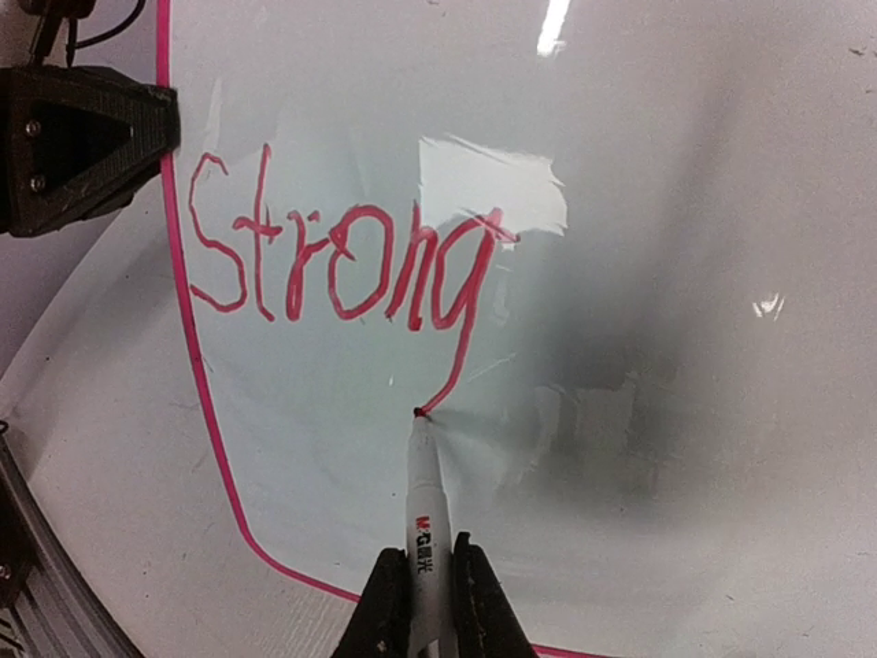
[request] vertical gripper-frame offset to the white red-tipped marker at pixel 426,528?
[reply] 0.6 cm up.
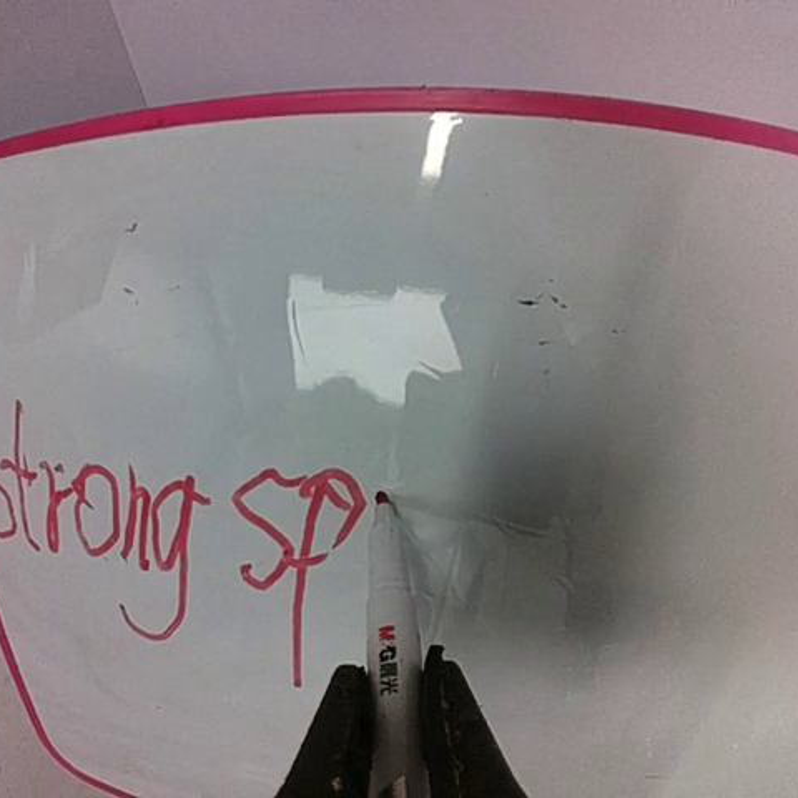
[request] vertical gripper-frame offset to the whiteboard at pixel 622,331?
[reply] 4.5 cm up.
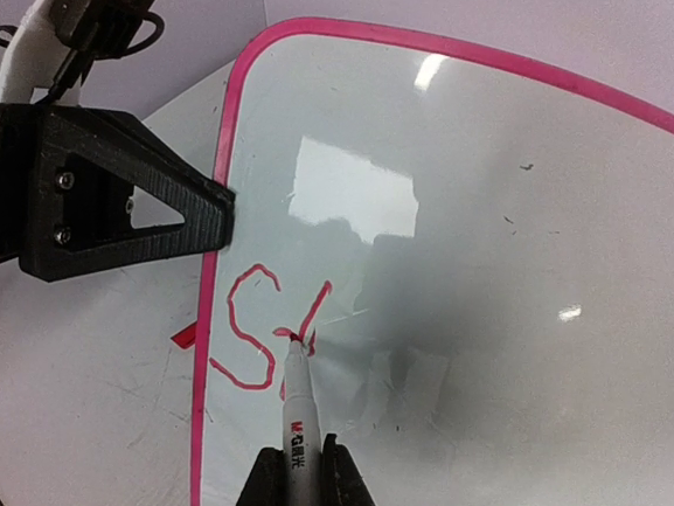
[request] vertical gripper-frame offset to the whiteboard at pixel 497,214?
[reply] 4.9 cm up.
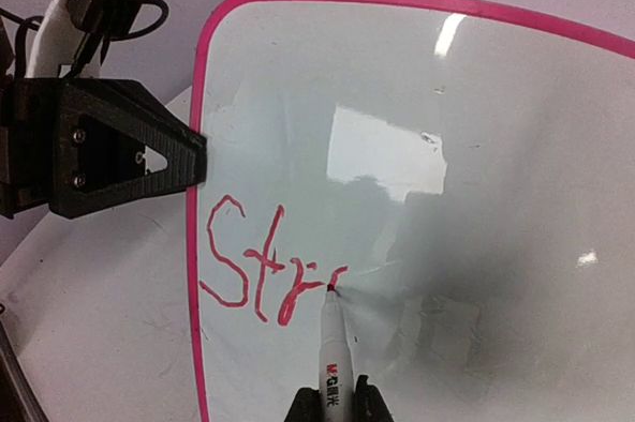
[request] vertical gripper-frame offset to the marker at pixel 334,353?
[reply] 0.9 cm up.
